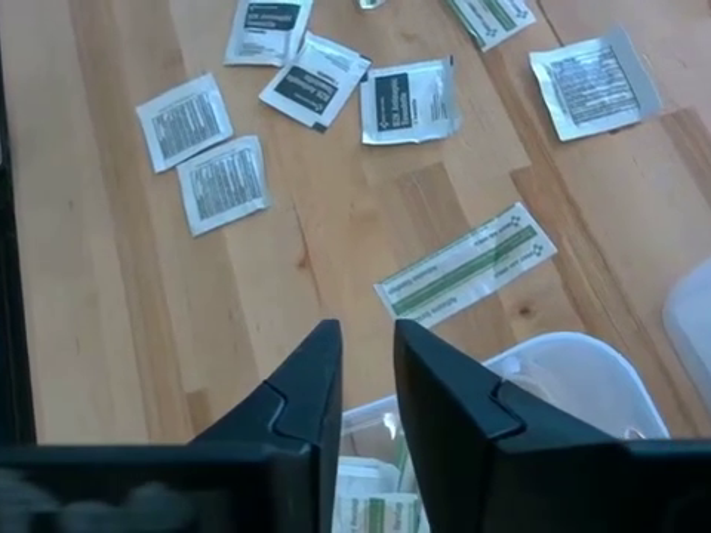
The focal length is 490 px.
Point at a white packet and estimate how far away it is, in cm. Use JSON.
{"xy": [310, 88], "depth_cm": 29.9}
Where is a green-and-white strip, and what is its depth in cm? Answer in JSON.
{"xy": [464, 271], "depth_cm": 25.3}
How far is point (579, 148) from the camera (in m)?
0.258
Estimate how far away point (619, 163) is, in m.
0.251
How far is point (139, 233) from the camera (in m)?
0.300
